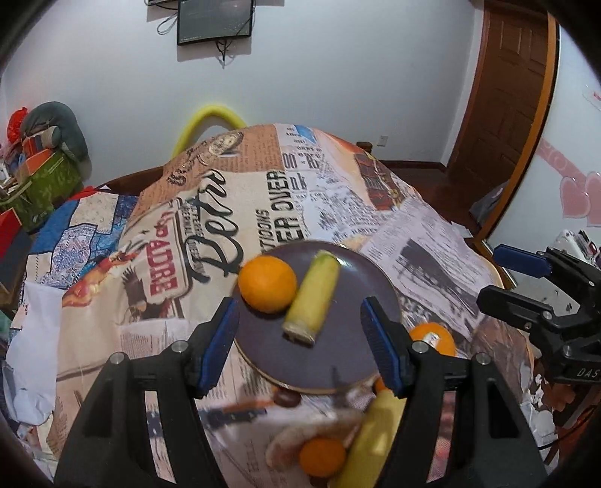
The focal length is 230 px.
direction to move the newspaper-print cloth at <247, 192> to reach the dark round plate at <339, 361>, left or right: right
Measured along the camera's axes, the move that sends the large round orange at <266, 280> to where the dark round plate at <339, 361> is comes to 7 cm right, 8 cm down and 1 cm back.
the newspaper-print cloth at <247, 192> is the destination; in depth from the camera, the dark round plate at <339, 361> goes farther
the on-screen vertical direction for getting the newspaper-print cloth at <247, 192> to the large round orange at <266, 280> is down
